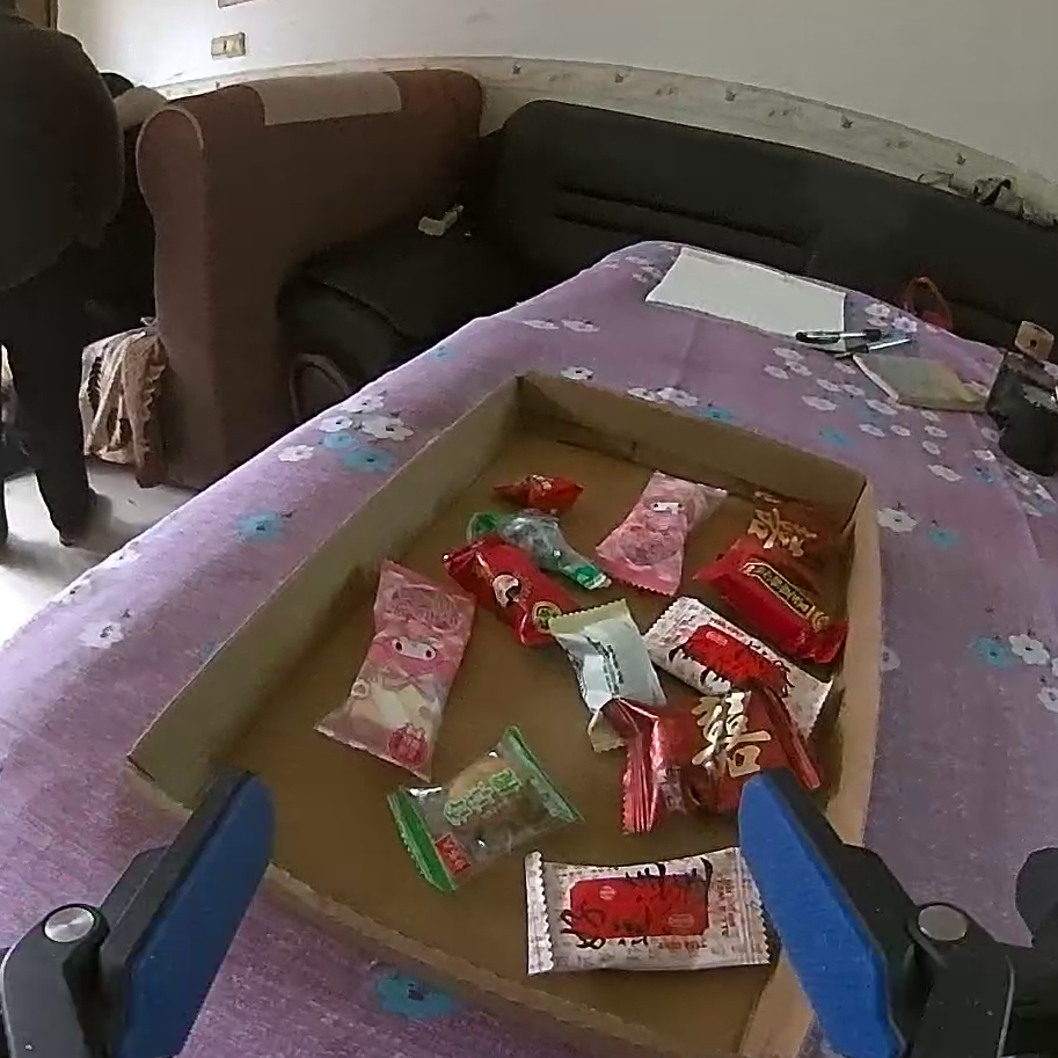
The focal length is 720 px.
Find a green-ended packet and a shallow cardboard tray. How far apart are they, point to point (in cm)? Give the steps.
Green-ended packet: at (483, 807), depth ≈ 20.8 cm
Shallow cardboard tray: at (263, 636), depth ≈ 24.2 cm
Gap across the image ≈ 9.2 cm
Depth gap = 24.2 - 20.8 = 3.4 cm
Total distance = √(gap across the image² + depth gap²) = √(9.2² + 3.4²) = 9.8 cm
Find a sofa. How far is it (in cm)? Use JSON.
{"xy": [773, 208], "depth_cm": 136.0}
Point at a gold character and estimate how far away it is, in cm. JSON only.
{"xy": [715, 746], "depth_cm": 22.2}
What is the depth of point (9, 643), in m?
0.25
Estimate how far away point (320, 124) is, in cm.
119.1
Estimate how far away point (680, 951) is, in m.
0.18
